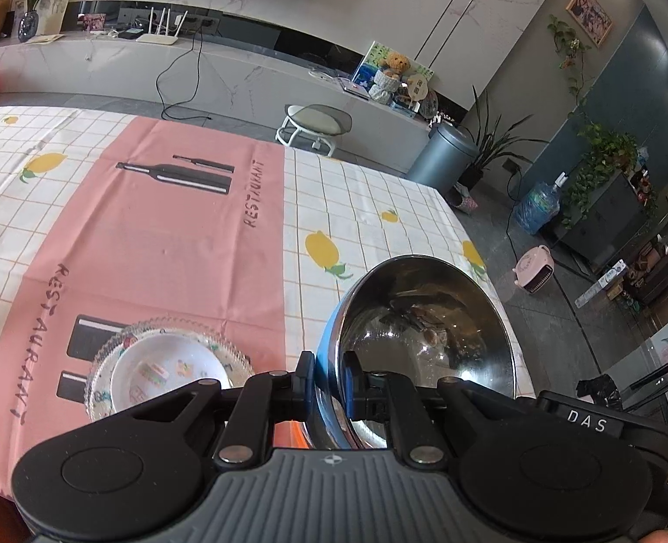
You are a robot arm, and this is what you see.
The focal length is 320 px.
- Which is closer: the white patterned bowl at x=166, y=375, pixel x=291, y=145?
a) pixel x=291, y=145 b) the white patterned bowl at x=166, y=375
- b
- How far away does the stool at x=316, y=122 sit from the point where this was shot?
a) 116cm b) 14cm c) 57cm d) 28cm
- a
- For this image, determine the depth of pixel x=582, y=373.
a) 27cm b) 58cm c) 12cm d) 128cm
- d
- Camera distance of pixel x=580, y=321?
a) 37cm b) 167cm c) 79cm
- b
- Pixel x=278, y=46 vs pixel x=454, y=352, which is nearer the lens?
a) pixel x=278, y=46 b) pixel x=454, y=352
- b
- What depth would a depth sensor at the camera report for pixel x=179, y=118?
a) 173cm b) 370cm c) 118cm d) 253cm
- c
